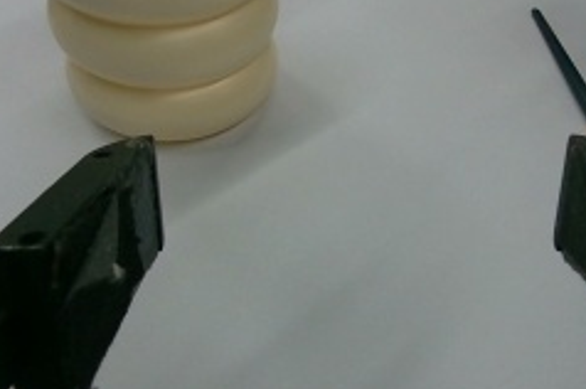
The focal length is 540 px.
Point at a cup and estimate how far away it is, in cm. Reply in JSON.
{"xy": [163, 1], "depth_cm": 19.7}
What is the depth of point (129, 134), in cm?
24.2
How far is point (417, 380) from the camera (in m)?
0.184
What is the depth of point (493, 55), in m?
0.327
